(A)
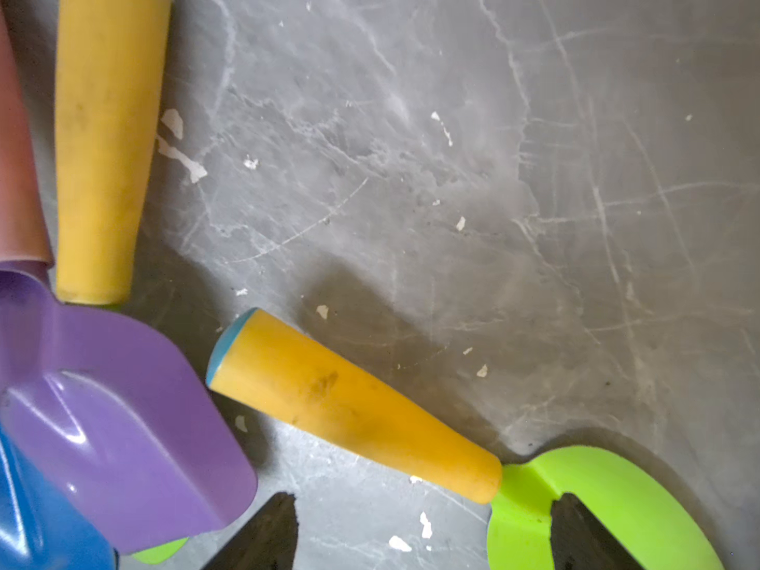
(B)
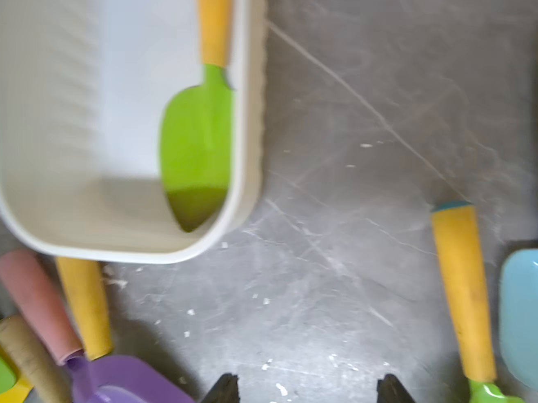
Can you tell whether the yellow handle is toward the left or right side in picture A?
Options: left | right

left

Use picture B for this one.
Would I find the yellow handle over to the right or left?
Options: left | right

right

